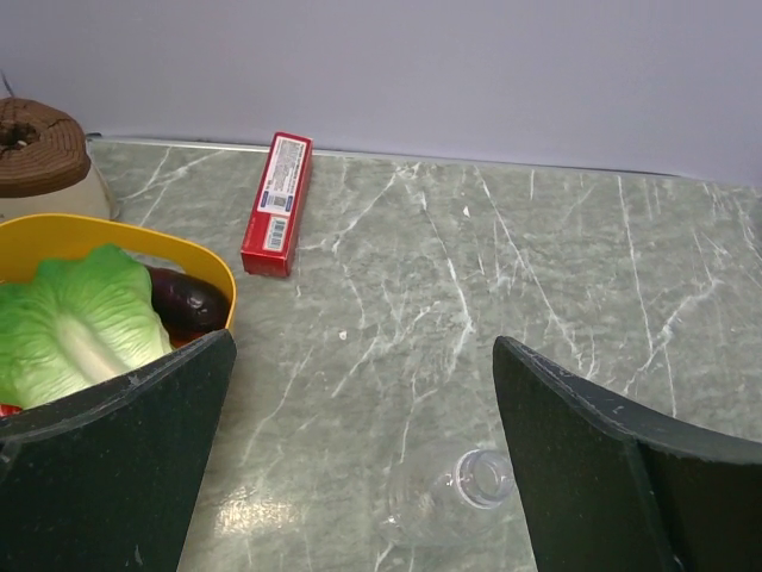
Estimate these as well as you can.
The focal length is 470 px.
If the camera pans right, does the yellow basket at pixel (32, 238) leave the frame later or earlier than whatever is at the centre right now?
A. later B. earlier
B. earlier
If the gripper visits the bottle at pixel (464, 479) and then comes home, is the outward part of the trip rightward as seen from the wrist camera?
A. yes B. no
A. yes
